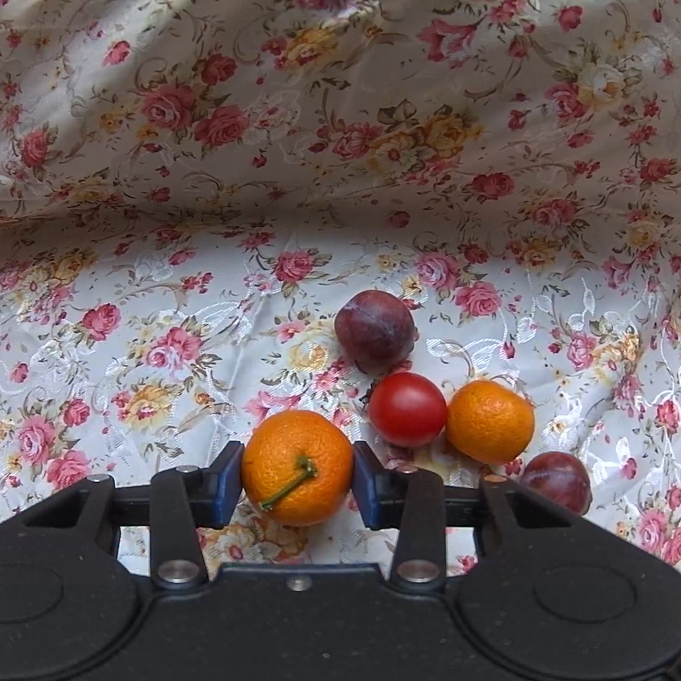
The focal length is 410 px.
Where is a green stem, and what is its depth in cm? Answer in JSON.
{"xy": [281, 494], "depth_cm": 12.4}
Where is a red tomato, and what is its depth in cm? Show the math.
Location: (407, 410)
Edge pixels: (378, 381), (436, 439)
Apparent span = √((436 − 378)² + (439 − 381)²) = 82 px
Actual span ≈ 3.7 cm
Distance from the camera = focal length × actual span / apparent span = 410 × 3.7 / 82 = 18.5 cm
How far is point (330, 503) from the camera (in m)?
0.129
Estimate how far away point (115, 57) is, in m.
0.141
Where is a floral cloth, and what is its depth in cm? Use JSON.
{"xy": [133, 339], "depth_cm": 21.6}
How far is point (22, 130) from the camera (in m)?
0.167
